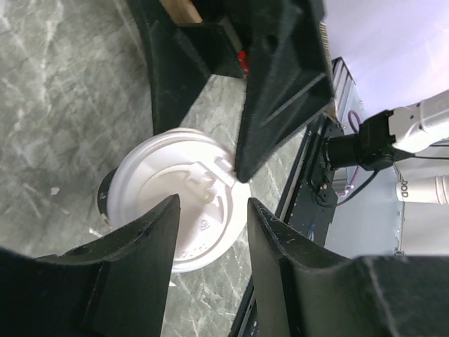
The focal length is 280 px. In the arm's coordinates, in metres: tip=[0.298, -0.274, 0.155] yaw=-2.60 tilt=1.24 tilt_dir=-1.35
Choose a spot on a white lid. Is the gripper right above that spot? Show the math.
White lid: at (181, 161)
Where the gripper would land: (183, 206)
Offset right in the image ≈ -0.008 m
Offset up in the image ≈ 0.025 m
Image right, in the arm's axes = (cos(yaw), sin(yaw)) = (cos(-2.60), sin(-2.60)) = (-0.857, -0.516)
Image up, in the arm's axes = (-sin(yaw), cos(yaw)) = (0.516, -0.857)
Move = offset right × image right + offset up × image up = -0.008 × (-0.857, -0.516) + 0.025 × (0.516, -0.857) = (0.020, -0.017) m
Target = tip + move = (0.298, -0.274) + (0.020, -0.017) = (0.318, -0.291) m
Length of the move = √(0.020² + (-0.017)²) = 0.026 m
Lined up (within 0.02 m)? 0.026 ≥ 0.02, so no
